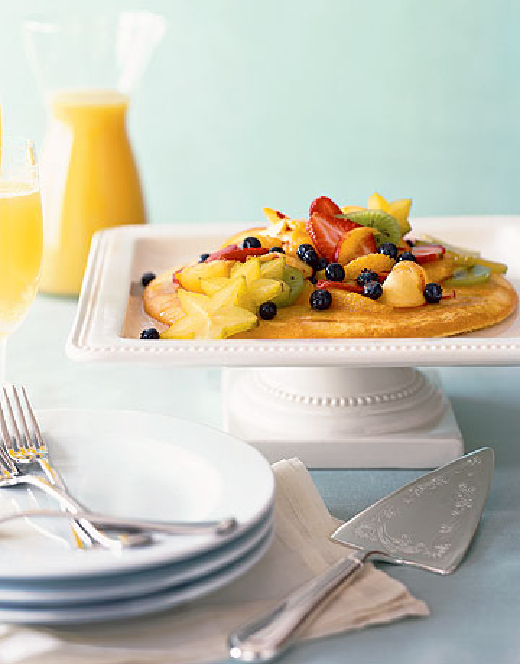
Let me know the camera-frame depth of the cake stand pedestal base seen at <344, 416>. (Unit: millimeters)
Maybe 928 mm.

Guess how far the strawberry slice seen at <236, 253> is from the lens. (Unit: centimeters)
Looks like 102.9 cm.

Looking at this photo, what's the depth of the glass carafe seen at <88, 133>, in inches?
Estimated at 49.2 in.

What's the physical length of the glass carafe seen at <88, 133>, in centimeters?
It comes to about 22.6 cm.

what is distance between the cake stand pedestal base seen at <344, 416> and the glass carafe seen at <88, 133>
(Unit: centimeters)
Approximately 43.2 cm.

